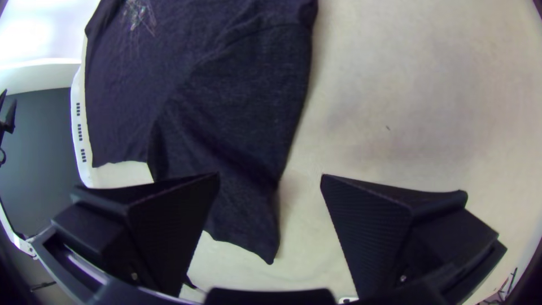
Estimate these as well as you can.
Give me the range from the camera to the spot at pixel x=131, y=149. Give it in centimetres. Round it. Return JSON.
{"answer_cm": 26}

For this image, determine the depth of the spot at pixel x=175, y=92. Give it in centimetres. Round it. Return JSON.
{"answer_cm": 19}

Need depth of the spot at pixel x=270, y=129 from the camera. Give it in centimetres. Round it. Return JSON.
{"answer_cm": 15}

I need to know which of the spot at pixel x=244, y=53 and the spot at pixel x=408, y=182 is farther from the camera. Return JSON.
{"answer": "spot at pixel x=244, y=53"}

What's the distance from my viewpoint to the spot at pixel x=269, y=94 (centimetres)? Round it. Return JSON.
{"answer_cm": 14}

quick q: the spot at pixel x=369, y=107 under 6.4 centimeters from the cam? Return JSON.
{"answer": false}

